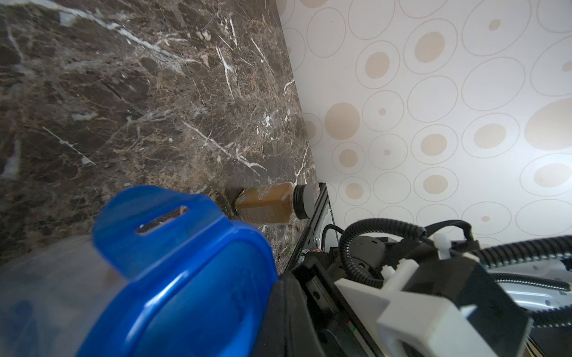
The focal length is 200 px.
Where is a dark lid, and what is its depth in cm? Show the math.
Position in the image: (304, 202)
Opposite edges: (301, 185), (304, 218)
Apparent size = √((304 - 301)² + (218 - 185)²) = 33 px
Physical size ≈ 3.9 cm
Depth = focal length × physical size / apparent size = 200 × 3.9 / 33 = 23.6 cm
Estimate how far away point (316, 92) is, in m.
0.60
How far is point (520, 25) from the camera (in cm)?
40.7
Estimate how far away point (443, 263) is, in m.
0.09
